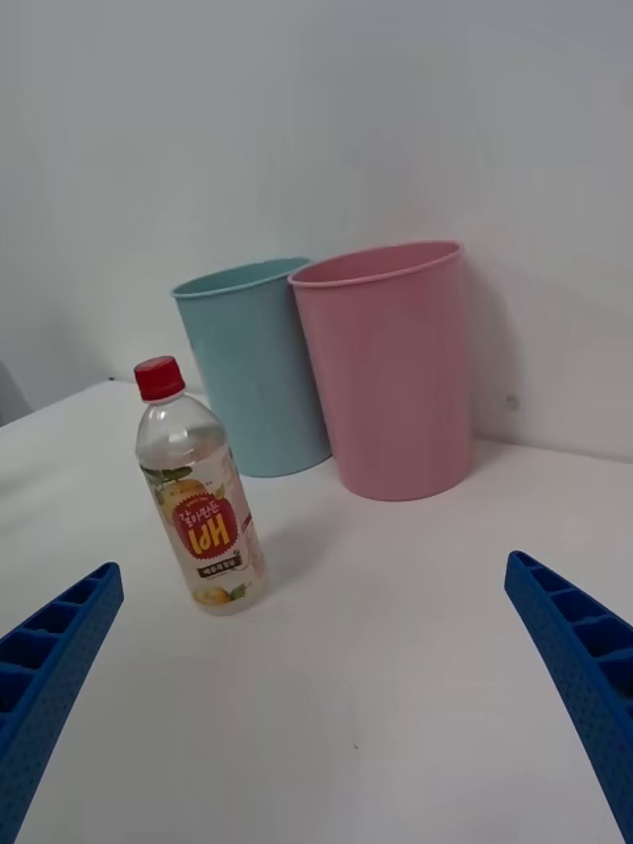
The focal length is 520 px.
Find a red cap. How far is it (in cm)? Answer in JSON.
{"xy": [160, 377], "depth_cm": 35.4}
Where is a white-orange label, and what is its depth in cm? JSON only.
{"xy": [211, 528], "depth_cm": 38.9}
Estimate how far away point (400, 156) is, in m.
0.51
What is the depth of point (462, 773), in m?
0.28
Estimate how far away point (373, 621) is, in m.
0.38
